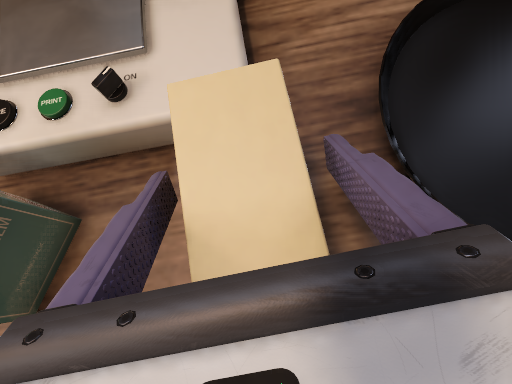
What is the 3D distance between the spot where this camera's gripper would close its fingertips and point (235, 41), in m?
0.173

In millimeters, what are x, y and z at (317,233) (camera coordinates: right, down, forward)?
(31, 21, 150)

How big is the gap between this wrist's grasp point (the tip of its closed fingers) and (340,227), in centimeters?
14.4

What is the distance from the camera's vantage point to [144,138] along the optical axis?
1.055ft

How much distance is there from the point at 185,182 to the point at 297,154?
0.205 ft

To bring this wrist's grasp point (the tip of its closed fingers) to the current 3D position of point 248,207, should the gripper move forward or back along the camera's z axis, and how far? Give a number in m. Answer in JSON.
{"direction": "back", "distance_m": 0.051}

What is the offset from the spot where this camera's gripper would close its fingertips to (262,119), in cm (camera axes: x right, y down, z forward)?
(0.9, -2.5, -3.8)

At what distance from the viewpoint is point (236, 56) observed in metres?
0.303

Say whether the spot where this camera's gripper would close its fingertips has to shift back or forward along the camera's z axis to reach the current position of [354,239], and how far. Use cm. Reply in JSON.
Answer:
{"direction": "forward", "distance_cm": 9.4}

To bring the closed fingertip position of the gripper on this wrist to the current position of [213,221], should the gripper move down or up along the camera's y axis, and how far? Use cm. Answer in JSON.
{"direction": "down", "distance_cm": 3.1}

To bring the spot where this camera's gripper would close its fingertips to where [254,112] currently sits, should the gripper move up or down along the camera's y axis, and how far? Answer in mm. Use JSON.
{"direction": "up", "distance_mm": 30}

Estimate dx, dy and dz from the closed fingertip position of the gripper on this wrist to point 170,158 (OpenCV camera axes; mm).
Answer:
(-93, -23, 139)

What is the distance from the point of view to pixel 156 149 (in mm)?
352

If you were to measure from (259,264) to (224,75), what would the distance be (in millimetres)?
112

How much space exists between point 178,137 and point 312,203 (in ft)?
0.275

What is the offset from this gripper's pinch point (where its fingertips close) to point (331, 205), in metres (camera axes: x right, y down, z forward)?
(0.084, 0.030, 0.106)

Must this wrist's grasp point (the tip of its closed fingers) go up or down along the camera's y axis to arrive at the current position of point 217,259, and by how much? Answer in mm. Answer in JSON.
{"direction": "down", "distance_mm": 49}

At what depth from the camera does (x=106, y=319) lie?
0.245 feet

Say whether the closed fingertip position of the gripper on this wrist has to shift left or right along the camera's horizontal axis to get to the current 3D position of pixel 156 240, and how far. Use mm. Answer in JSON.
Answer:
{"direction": "left", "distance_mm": 48}

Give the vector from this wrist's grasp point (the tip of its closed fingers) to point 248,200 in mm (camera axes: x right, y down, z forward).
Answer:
(2, 20, -50)
